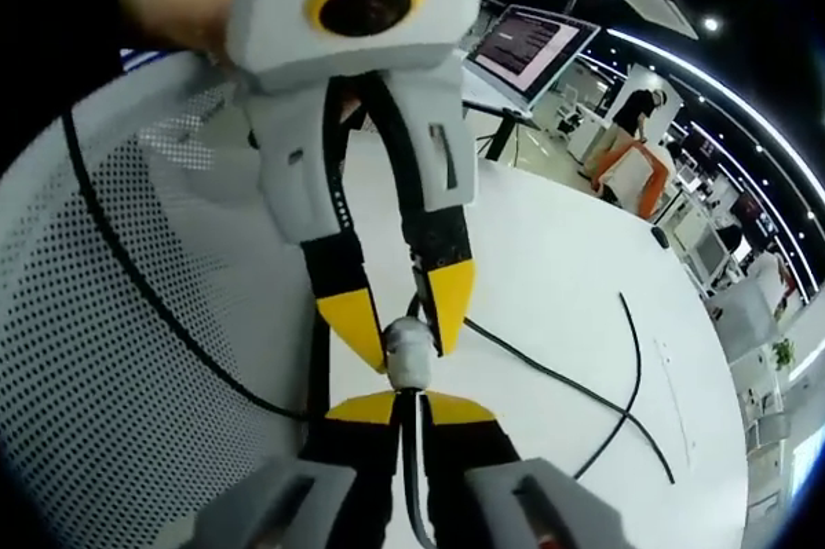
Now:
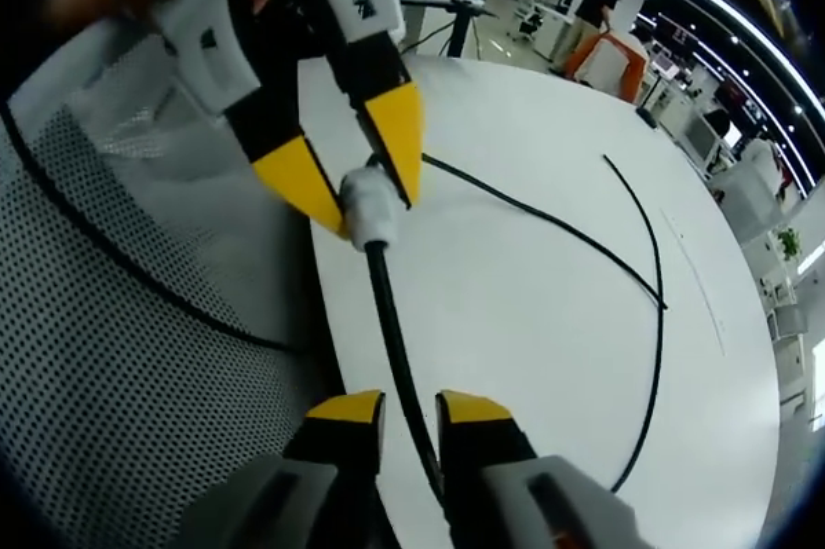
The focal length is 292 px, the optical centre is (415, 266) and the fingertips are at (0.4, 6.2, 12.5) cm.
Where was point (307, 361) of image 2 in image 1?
[302, 427]
